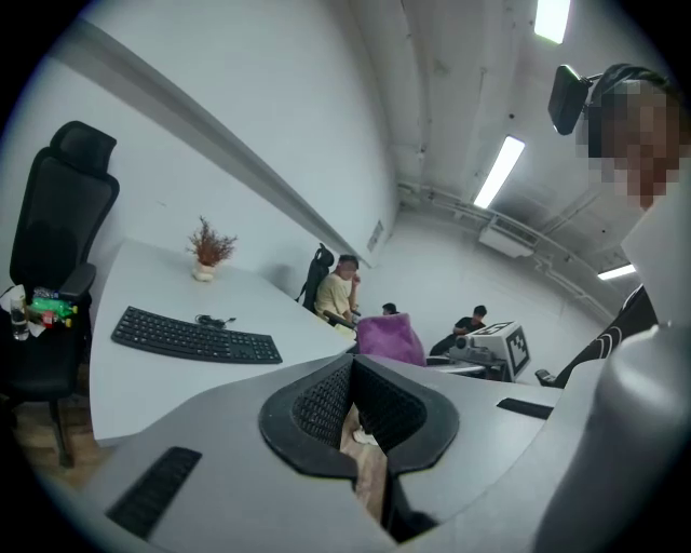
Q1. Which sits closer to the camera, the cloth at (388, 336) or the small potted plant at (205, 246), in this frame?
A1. the cloth

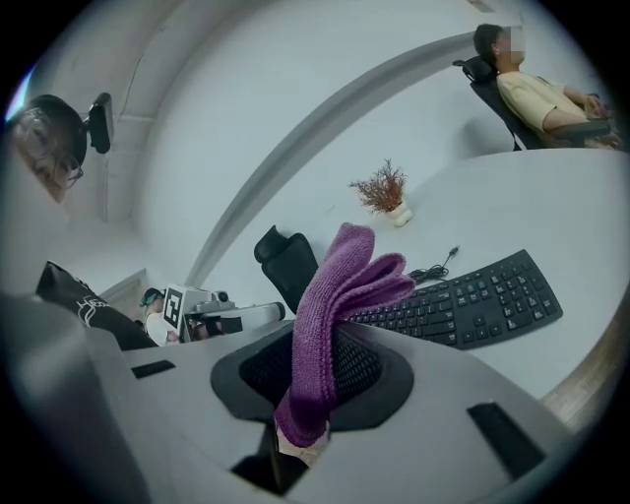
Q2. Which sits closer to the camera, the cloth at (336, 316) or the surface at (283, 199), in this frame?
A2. the cloth at (336, 316)

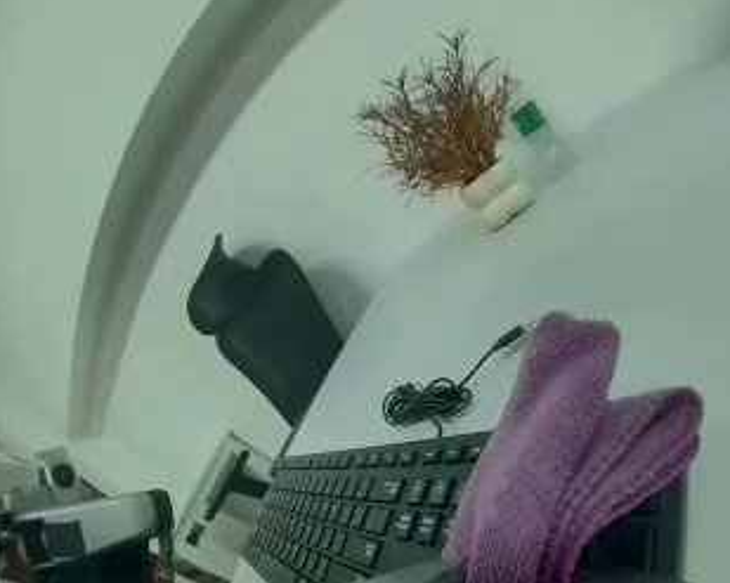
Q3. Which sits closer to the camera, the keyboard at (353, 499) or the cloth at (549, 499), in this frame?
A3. the cloth

